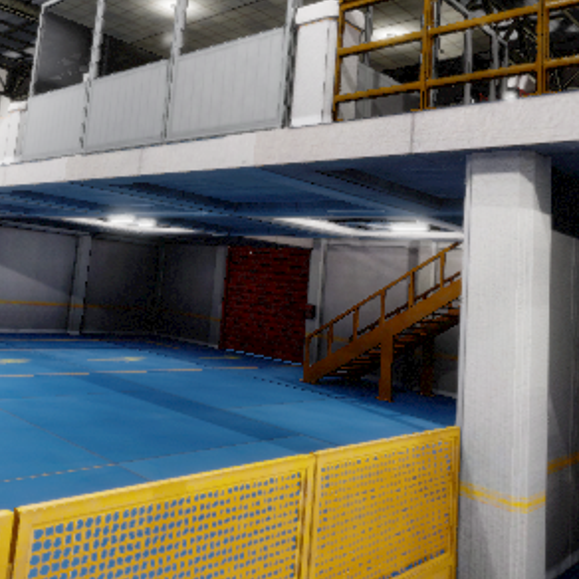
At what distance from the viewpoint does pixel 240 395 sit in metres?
14.8

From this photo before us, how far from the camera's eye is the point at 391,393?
16640mm

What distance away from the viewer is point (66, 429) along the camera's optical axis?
32.4 ft

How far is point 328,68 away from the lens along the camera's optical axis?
21.3 ft

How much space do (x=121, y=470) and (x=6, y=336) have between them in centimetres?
1395

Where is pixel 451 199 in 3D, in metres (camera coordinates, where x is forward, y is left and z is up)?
(9.36, -2.24, 1.35)

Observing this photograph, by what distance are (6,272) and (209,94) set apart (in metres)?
16.1

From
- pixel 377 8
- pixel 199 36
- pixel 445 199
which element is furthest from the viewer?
pixel 199 36

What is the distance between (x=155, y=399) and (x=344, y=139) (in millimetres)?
8374

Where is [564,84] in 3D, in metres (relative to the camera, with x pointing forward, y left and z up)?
(16.91, -6.99, 5.41)

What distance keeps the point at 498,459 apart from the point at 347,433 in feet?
22.8

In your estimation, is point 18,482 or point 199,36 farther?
point 199,36

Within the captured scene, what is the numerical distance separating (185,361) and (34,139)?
1020 cm

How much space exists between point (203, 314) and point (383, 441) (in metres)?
20.2

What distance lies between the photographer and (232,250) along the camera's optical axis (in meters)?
23.7

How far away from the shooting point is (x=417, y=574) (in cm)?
524

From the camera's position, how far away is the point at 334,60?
6510 mm

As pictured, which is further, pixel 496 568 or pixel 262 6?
pixel 262 6

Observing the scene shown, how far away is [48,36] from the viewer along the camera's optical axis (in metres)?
17.2

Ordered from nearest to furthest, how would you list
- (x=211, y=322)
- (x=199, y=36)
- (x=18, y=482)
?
(x=18, y=482) → (x=199, y=36) → (x=211, y=322)

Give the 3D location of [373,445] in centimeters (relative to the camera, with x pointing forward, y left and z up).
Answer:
(468, -53, -101)

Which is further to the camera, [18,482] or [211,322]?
[211,322]

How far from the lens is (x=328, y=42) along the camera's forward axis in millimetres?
6496
